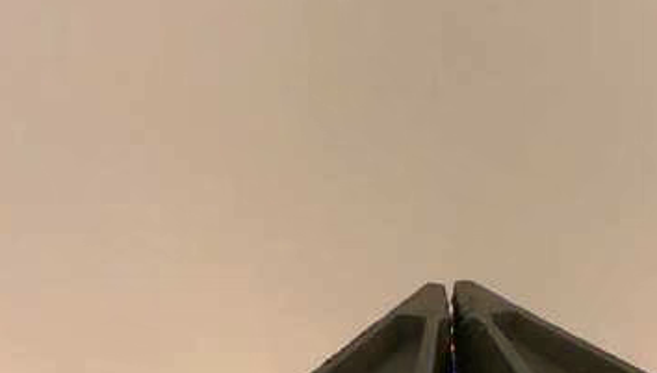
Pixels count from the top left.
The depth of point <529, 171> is 517 mm.
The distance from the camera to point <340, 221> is 544 mm.
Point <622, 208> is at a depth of 522 mm.
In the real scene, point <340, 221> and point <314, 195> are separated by 26 mm, point to point.
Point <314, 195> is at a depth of 539 mm.
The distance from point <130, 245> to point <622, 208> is 340 mm.
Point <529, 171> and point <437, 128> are 69 mm apart.
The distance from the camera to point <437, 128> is 512 mm.
